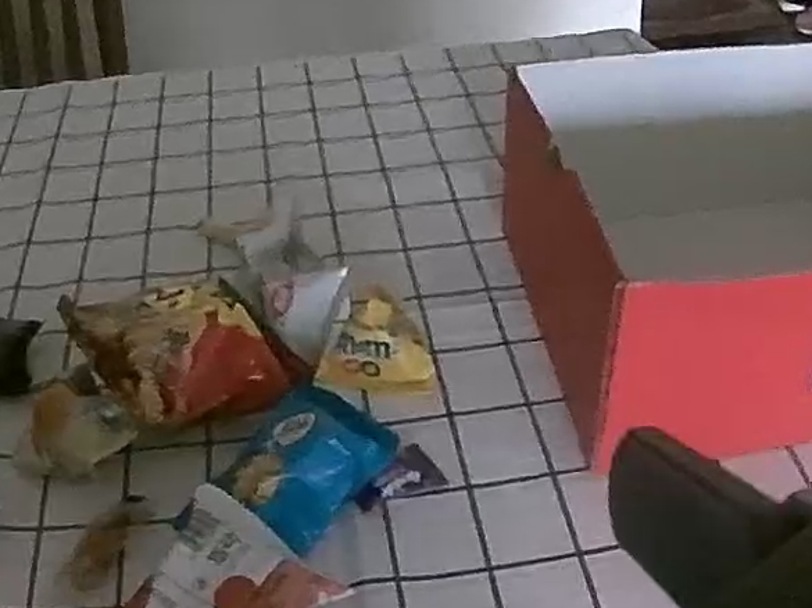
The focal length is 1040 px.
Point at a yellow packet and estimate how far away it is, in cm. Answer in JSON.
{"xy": [372, 344], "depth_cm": 48.8}
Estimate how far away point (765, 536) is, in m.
0.088
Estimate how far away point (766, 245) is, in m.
0.560
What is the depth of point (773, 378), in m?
0.402
